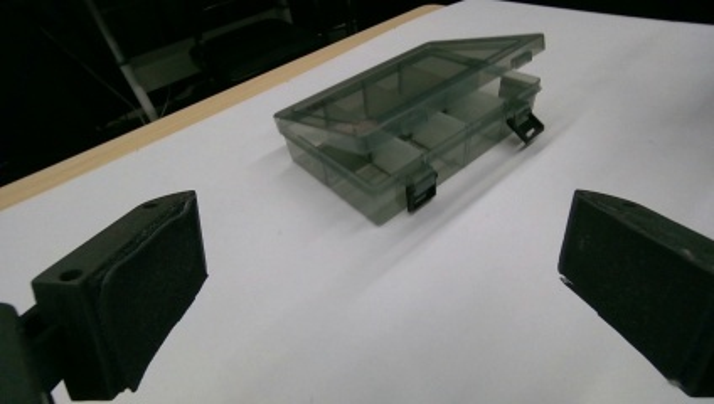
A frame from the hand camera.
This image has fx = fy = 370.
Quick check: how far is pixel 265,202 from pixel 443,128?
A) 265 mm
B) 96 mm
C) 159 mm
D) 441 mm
C
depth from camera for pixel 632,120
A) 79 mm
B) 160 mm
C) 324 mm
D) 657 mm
C
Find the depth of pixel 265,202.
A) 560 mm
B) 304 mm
B
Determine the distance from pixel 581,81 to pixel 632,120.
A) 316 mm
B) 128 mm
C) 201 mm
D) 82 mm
D
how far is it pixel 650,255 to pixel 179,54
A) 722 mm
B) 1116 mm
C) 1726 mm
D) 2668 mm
C
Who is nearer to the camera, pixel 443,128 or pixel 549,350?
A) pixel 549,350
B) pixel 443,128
A
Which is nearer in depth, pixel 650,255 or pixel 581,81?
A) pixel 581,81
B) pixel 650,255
B
